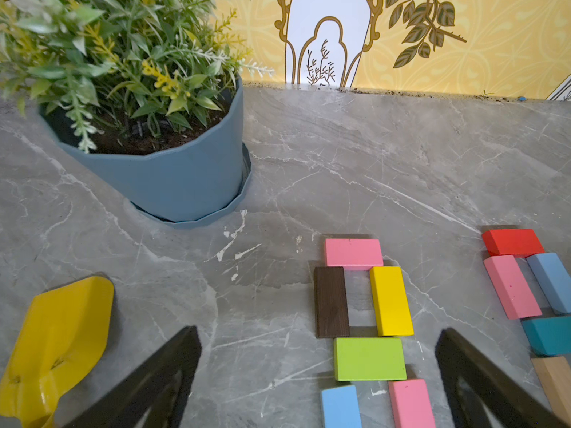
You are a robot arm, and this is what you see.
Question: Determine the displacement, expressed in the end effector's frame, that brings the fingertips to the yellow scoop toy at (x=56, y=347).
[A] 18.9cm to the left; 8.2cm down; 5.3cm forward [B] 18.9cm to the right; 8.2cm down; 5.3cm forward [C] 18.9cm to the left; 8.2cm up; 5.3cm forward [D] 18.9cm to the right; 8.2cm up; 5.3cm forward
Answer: A

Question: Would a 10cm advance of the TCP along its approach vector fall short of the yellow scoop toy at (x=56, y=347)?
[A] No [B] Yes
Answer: A

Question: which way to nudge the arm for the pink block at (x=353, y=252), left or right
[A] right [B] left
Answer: A

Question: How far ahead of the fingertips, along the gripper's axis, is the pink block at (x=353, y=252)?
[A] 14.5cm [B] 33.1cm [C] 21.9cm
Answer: A

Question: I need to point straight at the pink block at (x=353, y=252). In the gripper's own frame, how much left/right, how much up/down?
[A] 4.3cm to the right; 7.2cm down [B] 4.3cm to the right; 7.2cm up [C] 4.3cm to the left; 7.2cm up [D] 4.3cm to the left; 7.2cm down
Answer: A

